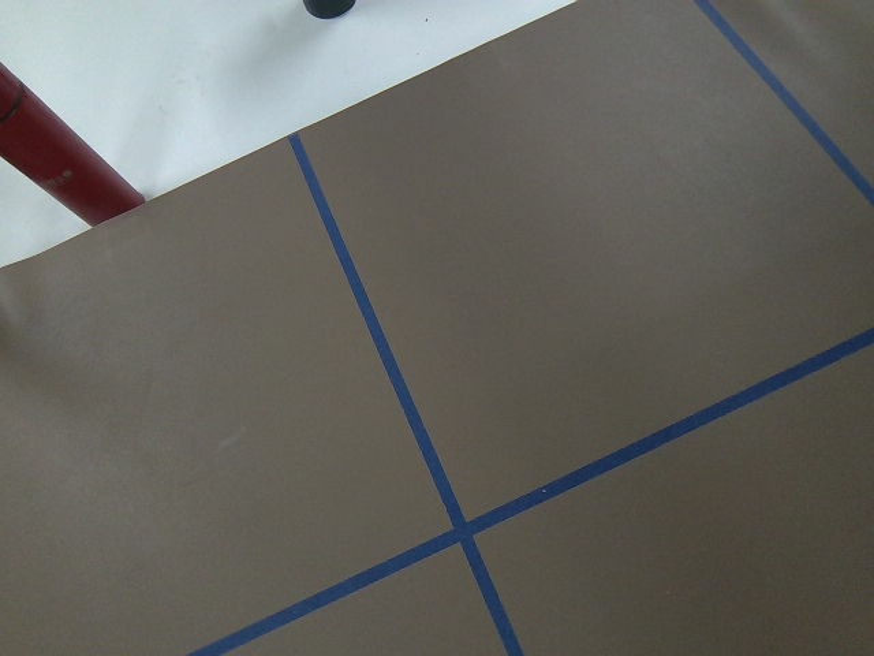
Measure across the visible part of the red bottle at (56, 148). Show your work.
Physical size ≈ 5.5 cm
Opposite edges: (29, 178), (73, 131)
Size in pixels = √((73 − 29)² + (178 − 131)²) = 64 px
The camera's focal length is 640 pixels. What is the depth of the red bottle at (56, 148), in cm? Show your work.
Distance from the camera = focal length × physical size ÷ size in pixels = 640 × 5.5 ÷ 64 = 55.0 cm
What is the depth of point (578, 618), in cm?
42.7
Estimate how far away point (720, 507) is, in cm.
43.7
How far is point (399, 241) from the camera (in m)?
0.545
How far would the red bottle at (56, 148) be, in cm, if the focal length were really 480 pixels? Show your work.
Distance from the camera = focal length × physical size ÷ size in pixels = 480 × 5.5 ÷ 64 = 41.2 cm
